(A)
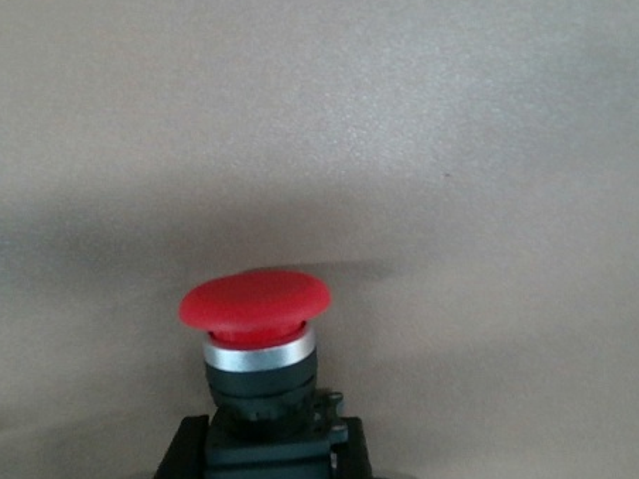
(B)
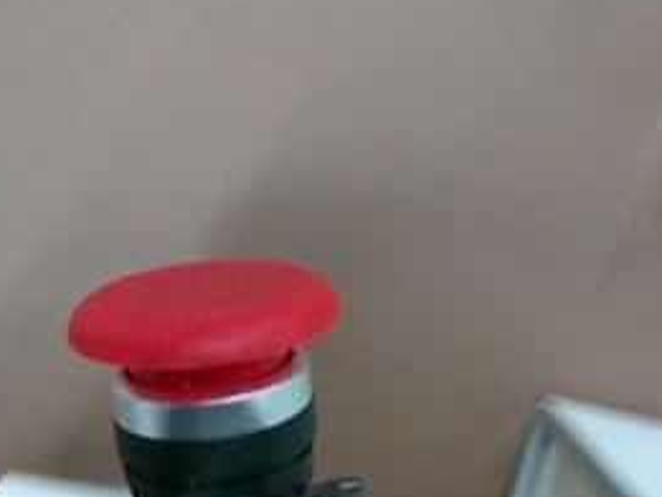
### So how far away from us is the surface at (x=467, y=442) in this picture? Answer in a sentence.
The estimated depth of the surface at (x=467, y=442) from the camera is 18.7 inches.

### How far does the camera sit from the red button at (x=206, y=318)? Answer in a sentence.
In this image, the depth of the red button at (x=206, y=318) is roughly 5.5 inches.

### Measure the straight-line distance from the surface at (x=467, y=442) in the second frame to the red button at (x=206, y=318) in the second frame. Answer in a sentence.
The vector from the surface at (x=467, y=442) in the second frame to the red button at (x=206, y=318) in the second frame has a length of 14.0 inches.

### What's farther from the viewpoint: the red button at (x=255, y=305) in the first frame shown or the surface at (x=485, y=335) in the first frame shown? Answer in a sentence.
Comparing how far the red button at (x=255, y=305) in the first frame shown and the surface at (x=485, y=335) in the first frame shown are from the camera, the farther is the surface at (x=485, y=335) in the first frame shown.

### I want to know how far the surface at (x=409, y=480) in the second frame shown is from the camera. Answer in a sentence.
The estimated depth of the surface at (x=409, y=480) in the second frame shown from the camera is 18.8 inches.

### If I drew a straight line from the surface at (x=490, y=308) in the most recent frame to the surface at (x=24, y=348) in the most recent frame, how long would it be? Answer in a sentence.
The distance of the surface at (x=490, y=308) in the most recent frame from the surface at (x=24, y=348) in the most recent frame is about 8.5 inches.

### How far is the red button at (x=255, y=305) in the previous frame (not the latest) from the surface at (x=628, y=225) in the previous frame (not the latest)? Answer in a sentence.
distance from the red button at (x=255, y=305) in the previous frame (not the latest) to the surface at (x=628, y=225) in the previous frame (not the latest) is roughly 4.3 inches

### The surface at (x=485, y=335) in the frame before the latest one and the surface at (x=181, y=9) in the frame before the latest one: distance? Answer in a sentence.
A string stretched from the surface at (x=485, y=335) in the frame before the latest one to the surface at (x=181, y=9) in the frame before the latest one would measure 5.0 inches.

